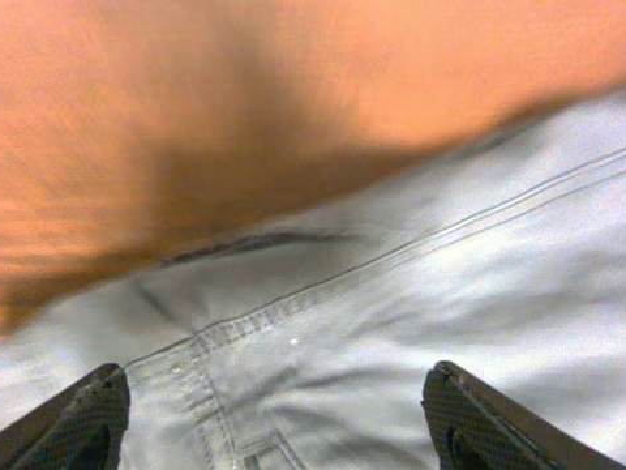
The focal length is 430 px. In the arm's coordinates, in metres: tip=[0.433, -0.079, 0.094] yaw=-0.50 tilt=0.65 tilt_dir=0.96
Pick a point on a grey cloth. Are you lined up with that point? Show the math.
Grey cloth: pixel (502, 263)
Going straight down, the gripper lands at: (257, 350)
Offset right in the picture ~ 0.122 m
Offset up in the picture ~ 0.042 m
Picture right, in the arm's axes = (cos(yaw), sin(yaw)) = (cos(-0.50), sin(-0.50)) = (0.878, -0.479)
Picture up, in the arm's axes = (-sin(yaw), cos(yaw)) = (0.479, 0.878)
Move = offset right * picture right + offset up * picture up = 0.122 * (0.878, -0.479) + 0.042 * (0.479, 0.878) = (0.127, -0.022) m
Target = tip + move = (0.433, -0.079) + (0.127, -0.022) = (0.560, -0.101) m
Distance to move = sqrt(0.127**2 + (-0.022)**2) = 0.129 m
Lined up (within 0.02 m)? 0.129 >= 0.02, so no
